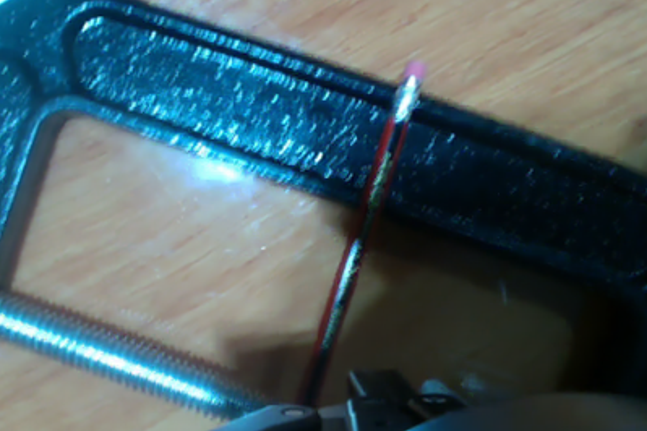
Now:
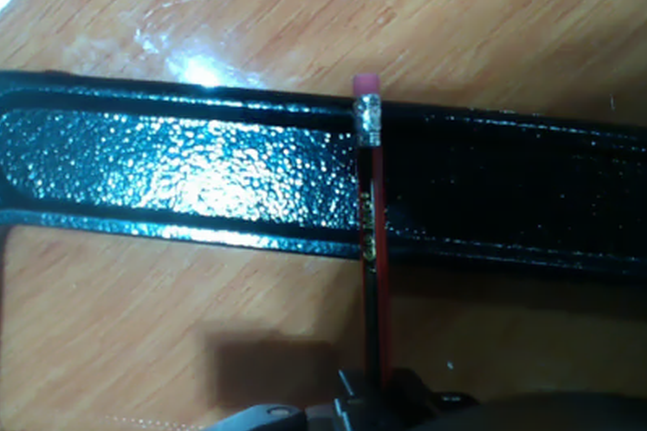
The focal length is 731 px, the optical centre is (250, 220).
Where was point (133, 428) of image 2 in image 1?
[127, 308]
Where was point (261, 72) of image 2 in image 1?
[301, 39]
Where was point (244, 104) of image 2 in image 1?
[283, 60]
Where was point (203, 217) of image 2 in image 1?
[228, 145]
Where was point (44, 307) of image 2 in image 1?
[78, 191]
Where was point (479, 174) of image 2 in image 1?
[454, 158]
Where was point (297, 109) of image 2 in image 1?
[322, 74]
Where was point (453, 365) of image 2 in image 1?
[399, 313]
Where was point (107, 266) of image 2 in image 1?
[139, 169]
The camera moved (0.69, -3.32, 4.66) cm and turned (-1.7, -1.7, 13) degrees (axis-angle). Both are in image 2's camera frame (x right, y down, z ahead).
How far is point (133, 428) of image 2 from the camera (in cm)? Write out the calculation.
Same point in image 1: (127, 308)
Lens distortion: small
Corrected for the turn = (127, 308) rotated by (1.7, 1.7, -13) degrees = (170, 309)
Parallax in y = 309 - 428 = -119 px
Pixels from centre = 309 - 220 = 89 px
Depth = (focal length · move down - pixels from centre · move ahead) / parallax = (731 · (-3.32) - 89 · 4.66) / (-119) = (-2426.92 - 414.74) / (-119) = -2841.66 / (-119) = 23.9 cm
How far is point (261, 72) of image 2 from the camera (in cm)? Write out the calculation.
Same point in image 1: (301, 39)
Lens distortion: small
Corrected for the turn = (301, 39) rotated by (1.7, 1.7, -13) degrees = (278, 6)
Parallax in y = 6 - 72 = -66 px
Pixels from centre = 6 - 220 = -214 px
Depth = (focal length · move down - pixels from centre · move ahead) / parallax = (731 · (-3.32) - (-214) · 4.66) / (-66) = (-2426.92 - (-997.24)) / (-66) = -1429.68 / (-66) = 21.7 cm
